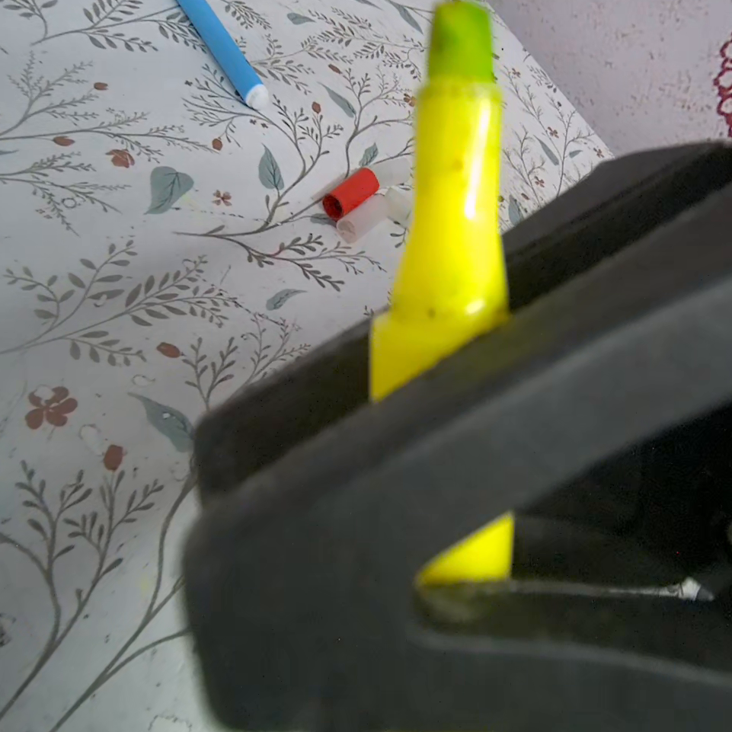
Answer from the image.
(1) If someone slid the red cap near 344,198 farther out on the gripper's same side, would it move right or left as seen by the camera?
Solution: left
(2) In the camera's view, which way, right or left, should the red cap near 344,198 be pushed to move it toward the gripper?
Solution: right
